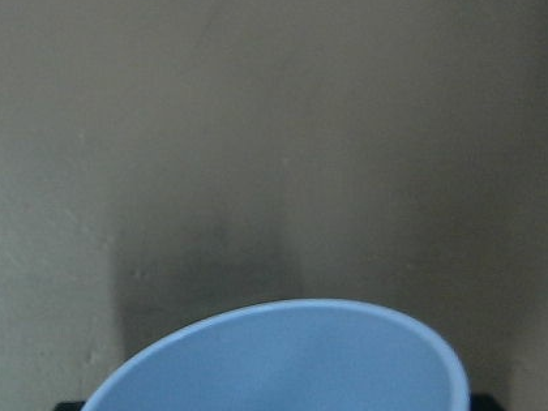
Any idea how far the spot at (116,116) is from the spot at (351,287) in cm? 7.7 cm
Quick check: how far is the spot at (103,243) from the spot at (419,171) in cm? 8.5 cm
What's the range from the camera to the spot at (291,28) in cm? 15.3 cm
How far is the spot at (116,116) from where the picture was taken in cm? 15.0 cm
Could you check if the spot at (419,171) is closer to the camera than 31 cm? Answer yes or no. Yes
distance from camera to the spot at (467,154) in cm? 16.5 cm
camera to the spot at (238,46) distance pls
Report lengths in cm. 15.2 cm
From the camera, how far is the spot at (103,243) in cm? 15.5 cm
